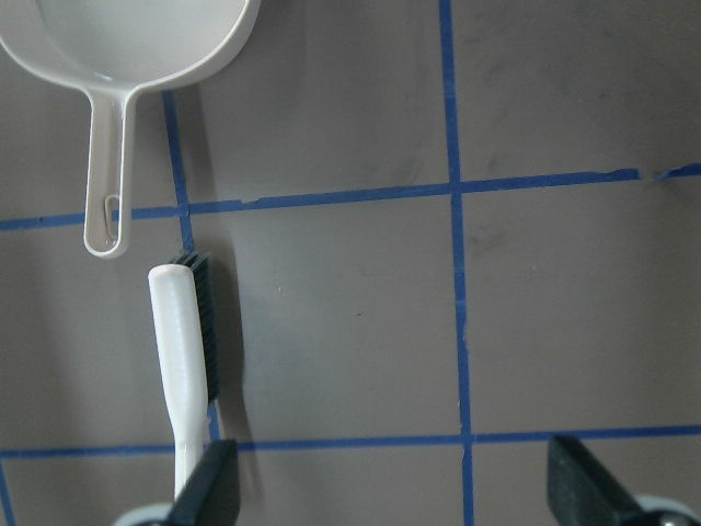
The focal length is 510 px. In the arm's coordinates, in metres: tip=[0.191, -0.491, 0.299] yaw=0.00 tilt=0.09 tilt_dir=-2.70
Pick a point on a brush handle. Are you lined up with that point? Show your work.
Brush handle: at (171, 282)
Spot straight below the gripper: (394, 283)
Error right in the picture ≈ -0.183 m
Error up in the picture ≈ 0.011 m
Picture right, in the arm's axes = (cos(yaw), sin(yaw)) = (cos(0.00), sin(0.00)) = (1.000, 0.000)
Picture up, in the arm's axes = (-sin(yaw), cos(yaw)) = (0.000, 1.000)
Move = error right · picture right + error up · picture up = -0.183 · (1.000, 0.000) + 0.011 · (0.000, 1.000) = (-0.183, 0.011) m
New position = tip + move = (0.191, -0.491) + (-0.183, 0.011) = (0.008, -0.480) m
Distance to move = √((-0.183)² + 0.011²) = 0.183 m
Lined up (within 0.02 m)? 0.183 ≥ 0.02, so no
